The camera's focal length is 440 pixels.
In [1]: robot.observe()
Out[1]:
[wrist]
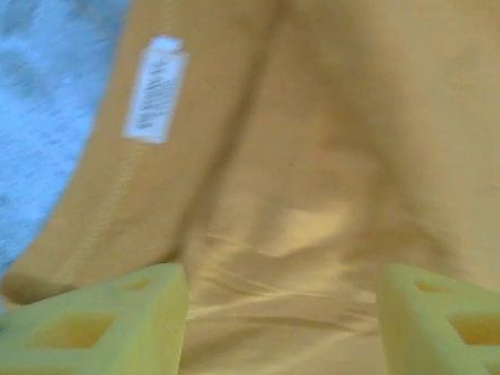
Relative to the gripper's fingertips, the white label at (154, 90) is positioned 2.1 inches left, 0.2 inches up and 4.1 inches forward.
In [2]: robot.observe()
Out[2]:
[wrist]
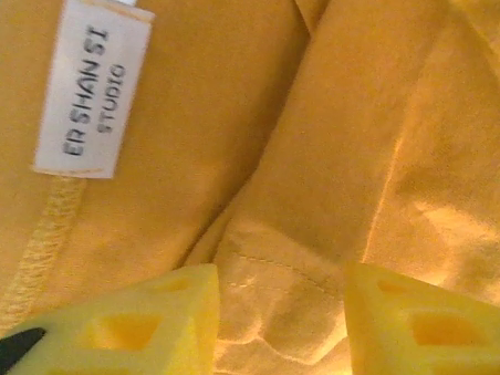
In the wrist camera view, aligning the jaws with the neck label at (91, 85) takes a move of 1.6 inches left and 1.6 inches up.
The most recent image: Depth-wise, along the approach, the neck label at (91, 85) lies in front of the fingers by 0.6 inches.
